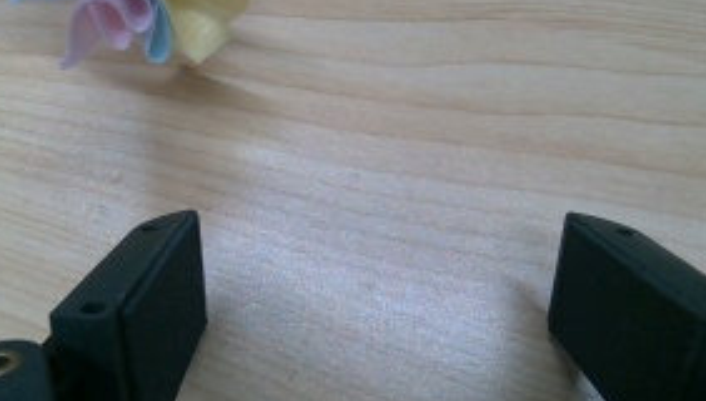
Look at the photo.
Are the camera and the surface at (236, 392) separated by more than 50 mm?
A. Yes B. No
A. Yes
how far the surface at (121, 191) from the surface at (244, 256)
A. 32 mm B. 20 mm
A. 32 mm
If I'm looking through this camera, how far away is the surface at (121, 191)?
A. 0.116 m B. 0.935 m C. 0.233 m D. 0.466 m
A. 0.116 m
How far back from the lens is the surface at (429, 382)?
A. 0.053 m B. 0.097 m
B. 0.097 m
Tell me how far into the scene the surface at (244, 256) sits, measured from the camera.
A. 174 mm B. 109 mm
B. 109 mm
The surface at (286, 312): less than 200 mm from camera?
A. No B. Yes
B. Yes
